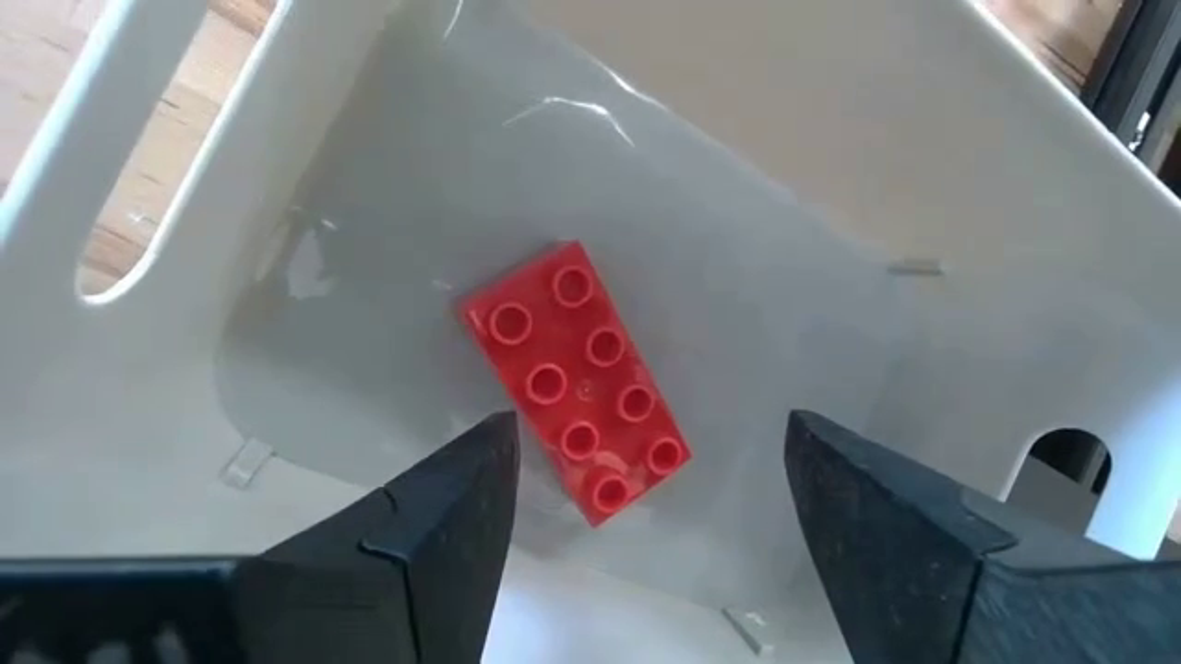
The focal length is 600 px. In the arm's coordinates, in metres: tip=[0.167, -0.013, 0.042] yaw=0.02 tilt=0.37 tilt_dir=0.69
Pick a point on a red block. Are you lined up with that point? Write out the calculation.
Red block: at (543, 320)
Where the gripper would land: (596, 387)
Error right in the image ≈ -0.013 m
Error up in the image ≈ 0.016 m
Image right, in the arm's axes = (cos(yaw), sin(yaw)) = (cos(0.02), sin(0.02)) = (1.000, 0.020)
Image up, in the arm's axes = (-sin(yaw), cos(yaw)) = (-0.020, 1.000)
Move = error right * image right + error up * image up = -0.013 * (1.000, 0.020) + 0.016 * (-0.020, 1.000) = (-0.013, 0.016) m
Target = tip + move = (0.167, -0.013) + (-0.013, 0.016) = (0.154, 0.003) m
Length of the move = sqrt((-0.013)^2 + 0.016^2) = 0.021 m
Lined up (within 0.02 m)? 0.021 >= 0.02, so no
